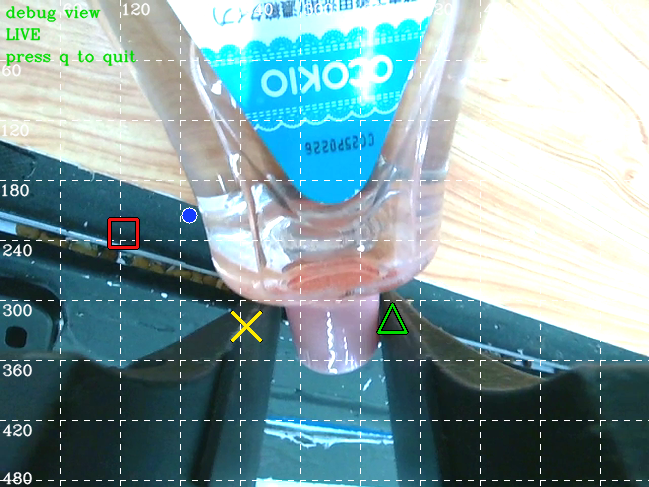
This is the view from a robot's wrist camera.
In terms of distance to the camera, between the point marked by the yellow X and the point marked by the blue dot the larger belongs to the point marked by the blue dot.
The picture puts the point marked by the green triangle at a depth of 121 millimeters.
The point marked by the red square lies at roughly 143 millimeters from the camera.
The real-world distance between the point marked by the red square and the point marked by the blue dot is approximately 26 millimeters.
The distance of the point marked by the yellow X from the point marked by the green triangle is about 45 millimeters.
